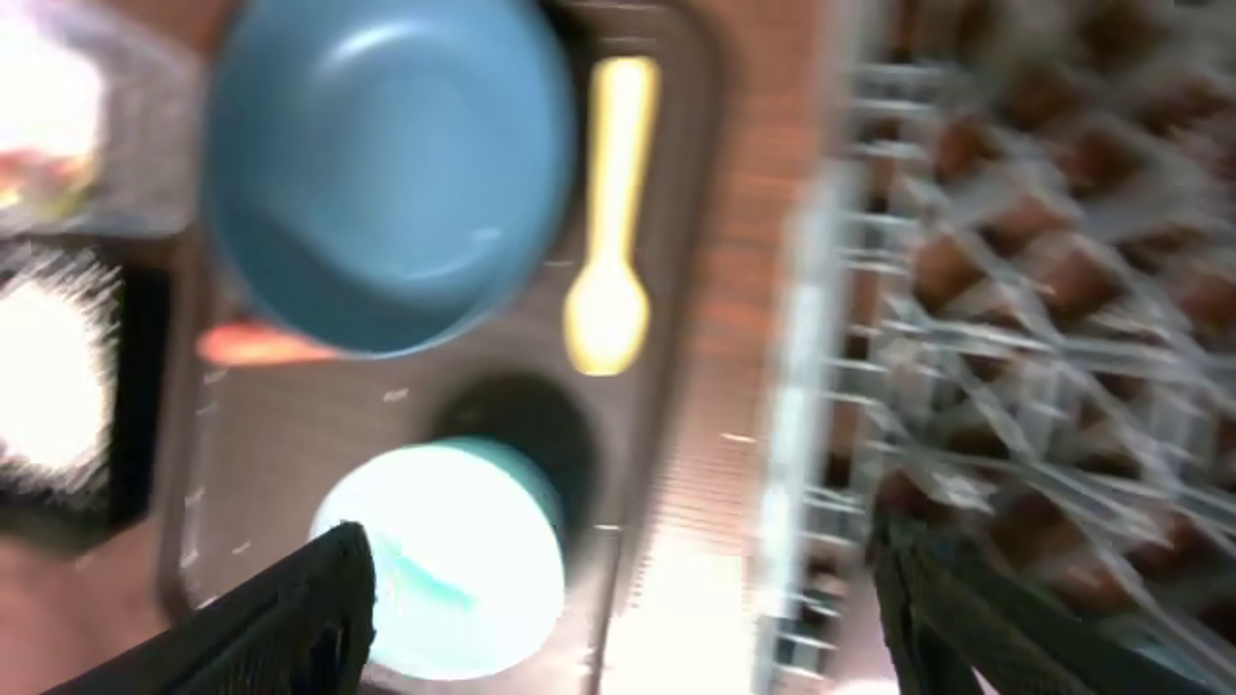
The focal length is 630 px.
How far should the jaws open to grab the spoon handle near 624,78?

For the spoon handle near 624,78, the width is 2.8 centimetres.

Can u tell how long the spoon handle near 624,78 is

The object referred to as the spoon handle near 624,78 is roughly 10.2 centimetres long.

